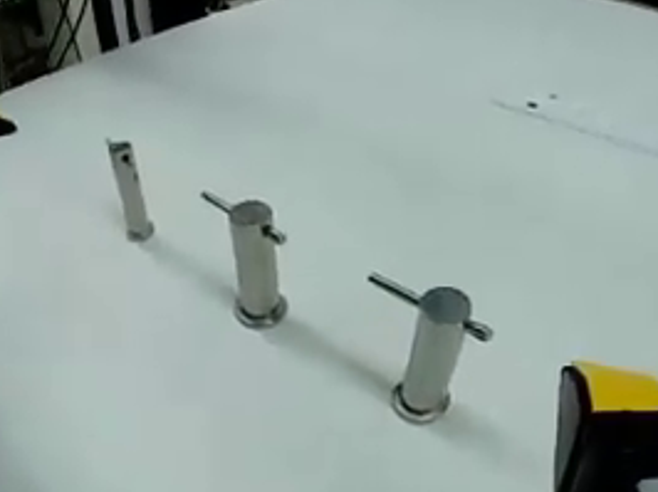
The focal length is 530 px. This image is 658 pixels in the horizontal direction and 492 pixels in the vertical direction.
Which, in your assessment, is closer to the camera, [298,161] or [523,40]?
[298,161]

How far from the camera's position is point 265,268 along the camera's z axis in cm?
23.8

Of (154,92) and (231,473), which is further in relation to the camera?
(154,92)

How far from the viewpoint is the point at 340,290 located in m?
0.278

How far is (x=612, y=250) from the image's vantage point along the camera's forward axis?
0.978 ft

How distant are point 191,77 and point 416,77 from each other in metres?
0.232

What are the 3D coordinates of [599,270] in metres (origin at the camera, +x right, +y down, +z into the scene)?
(0.162, 0.022, 0.285)

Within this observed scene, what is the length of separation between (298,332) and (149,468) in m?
0.098

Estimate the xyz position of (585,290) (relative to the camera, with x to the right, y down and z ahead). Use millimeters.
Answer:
(146, 31, 274)

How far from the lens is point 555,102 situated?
46.0cm

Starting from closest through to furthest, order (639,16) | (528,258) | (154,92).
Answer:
(528,258), (154,92), (639,16)

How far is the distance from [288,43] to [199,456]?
50.7cm

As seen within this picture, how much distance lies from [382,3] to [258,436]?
69.3cm

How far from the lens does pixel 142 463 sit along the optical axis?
0.195 meters

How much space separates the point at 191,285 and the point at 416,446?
14.7 centimetres

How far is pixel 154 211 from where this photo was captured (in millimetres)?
329

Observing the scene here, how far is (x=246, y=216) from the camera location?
22.3cm

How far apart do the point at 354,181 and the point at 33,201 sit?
0.758 ft

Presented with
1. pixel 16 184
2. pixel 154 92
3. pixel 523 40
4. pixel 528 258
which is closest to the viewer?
pixel 528 258

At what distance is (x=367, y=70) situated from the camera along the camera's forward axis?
51.8 centimetres

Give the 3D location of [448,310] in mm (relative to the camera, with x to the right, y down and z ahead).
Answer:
(43, 24, 183)

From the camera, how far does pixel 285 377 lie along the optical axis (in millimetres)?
235

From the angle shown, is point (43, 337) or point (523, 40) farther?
point (523, 40)
